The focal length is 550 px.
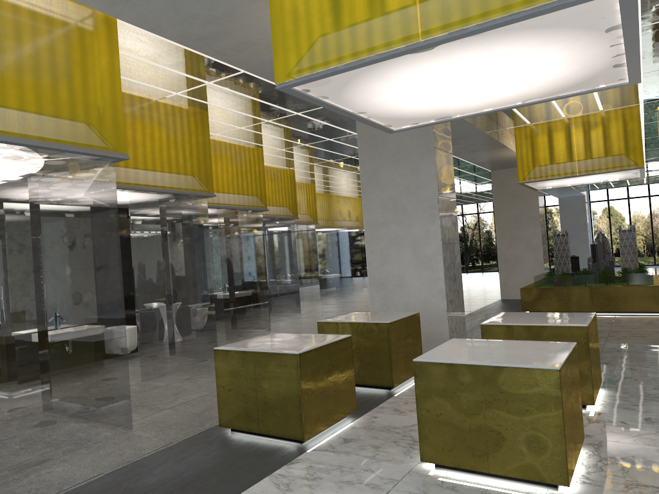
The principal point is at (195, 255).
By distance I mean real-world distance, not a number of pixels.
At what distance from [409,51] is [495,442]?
377cm

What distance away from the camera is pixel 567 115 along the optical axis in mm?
15978

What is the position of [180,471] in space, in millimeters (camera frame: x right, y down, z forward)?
(-182, 2406, 6120)

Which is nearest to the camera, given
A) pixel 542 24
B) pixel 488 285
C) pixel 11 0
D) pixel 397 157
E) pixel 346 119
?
pixel 542 24

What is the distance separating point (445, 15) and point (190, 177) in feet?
25.9

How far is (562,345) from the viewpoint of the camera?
595cm

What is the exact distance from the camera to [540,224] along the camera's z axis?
71.9ft

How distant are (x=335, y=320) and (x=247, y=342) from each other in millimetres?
2622

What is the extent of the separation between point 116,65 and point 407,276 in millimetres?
7496

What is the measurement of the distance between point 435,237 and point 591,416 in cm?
489

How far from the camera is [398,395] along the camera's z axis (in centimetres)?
868

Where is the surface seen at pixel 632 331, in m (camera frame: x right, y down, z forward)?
(10.41, 1.82, 13.10)

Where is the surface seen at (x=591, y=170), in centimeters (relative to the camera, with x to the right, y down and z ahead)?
(1152, -248, 1600)

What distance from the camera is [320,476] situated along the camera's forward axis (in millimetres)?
5697

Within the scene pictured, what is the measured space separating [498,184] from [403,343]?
16793mm

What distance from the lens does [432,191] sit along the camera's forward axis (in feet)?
37.1

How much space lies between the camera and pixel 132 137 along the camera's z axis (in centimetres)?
1105

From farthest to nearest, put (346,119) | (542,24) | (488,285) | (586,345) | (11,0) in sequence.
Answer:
(488,285)
(346,119)
(586,345)
(11,0)
(542,24)

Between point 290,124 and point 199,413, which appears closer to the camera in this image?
point 199,413

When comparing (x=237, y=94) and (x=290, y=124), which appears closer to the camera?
(x=237, y=94)

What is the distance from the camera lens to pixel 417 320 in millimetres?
9914

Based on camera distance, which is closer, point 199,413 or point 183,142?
point 199,413

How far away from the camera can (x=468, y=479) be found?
17.7ft
